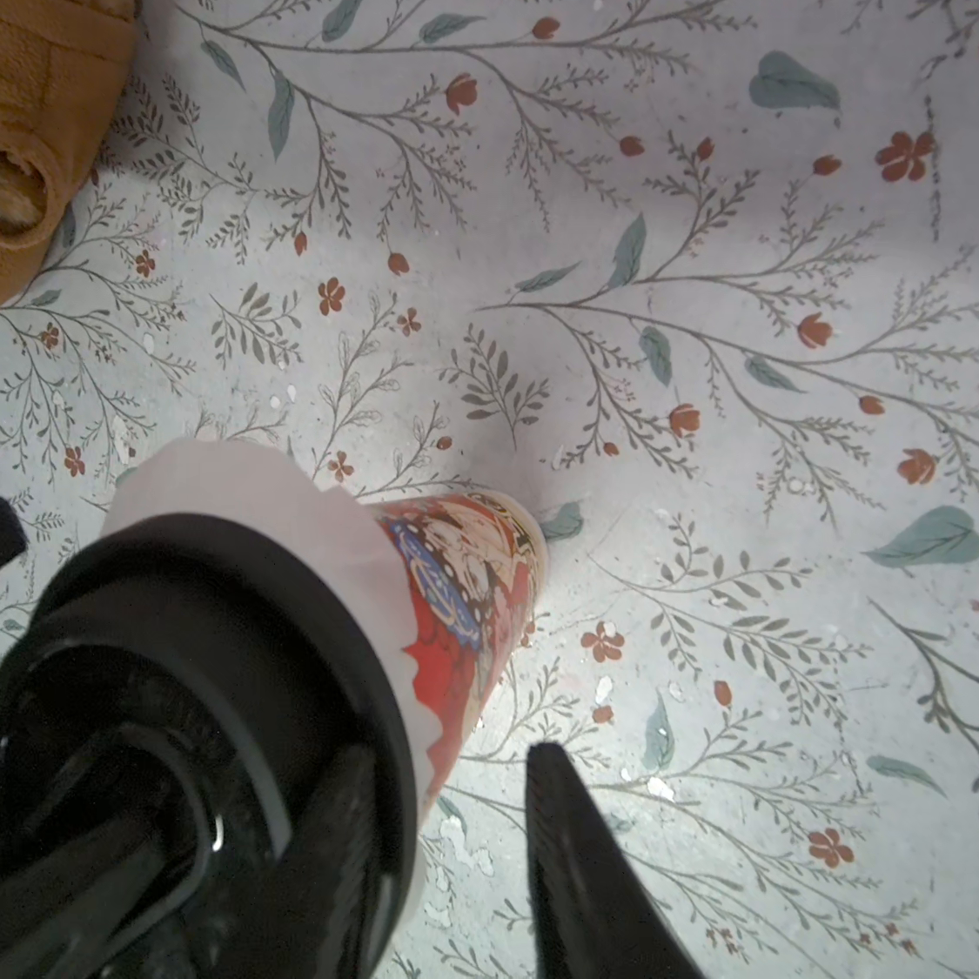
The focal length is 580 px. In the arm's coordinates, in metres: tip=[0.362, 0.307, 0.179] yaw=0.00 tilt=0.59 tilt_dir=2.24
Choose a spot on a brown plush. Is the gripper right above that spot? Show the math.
Brown plush: at (2, 30)
Going straight down, the gripper lands at: (604, 568)
Error right in the picture: about -0.259 m
Error up in the picture: about 0.223 m
Picture right, in the arm's axes = (cos(yaw), sin(yaw)) = (cos(0.00), sin(0.00)) = (1.000, 0.000)
Picture up, in the arm's axes = (-sin(yaw), cos(yaw)) = (0.000, 1.000)
Move = error right * picture right + error up * picture up = -0.259 * (1.000, 0.000) + 0.223 * (0.000, 1.000) = (-0.259, 0.223) m
New position = tip + move = (0.362, 0.307) + (-0.259, 0.223) = (0.103, 0.530) m
Length of the move = sqrt((-0.259)^2 + 0.223^2) = 0.342 m
Lined up (within 0.02 m)? 0.342 >= 0.02, so no
